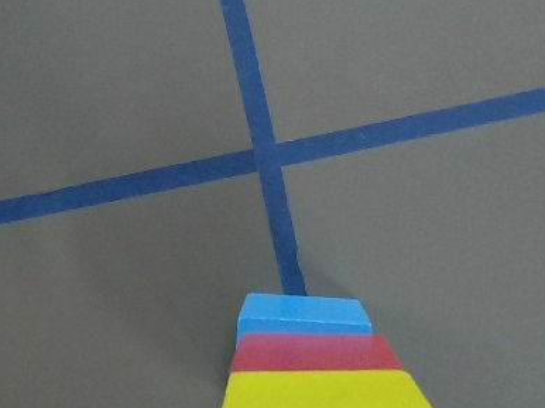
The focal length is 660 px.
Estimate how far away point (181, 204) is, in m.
0.282
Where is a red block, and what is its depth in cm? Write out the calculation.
Location: (260, 350)
Endpoints: (234, 353), (391, 350)
Apparent size = √((391 - 234)² + (353 - 350)²) = 157 px
True size ≈ 4.8 cm
Depth = focal length · true size / apparent size = 660 · 4.8 / 157 = 20.2 cm
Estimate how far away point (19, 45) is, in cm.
28.1
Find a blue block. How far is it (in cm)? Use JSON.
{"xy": [314, 318], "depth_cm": 23.4}
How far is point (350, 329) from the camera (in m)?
0.226
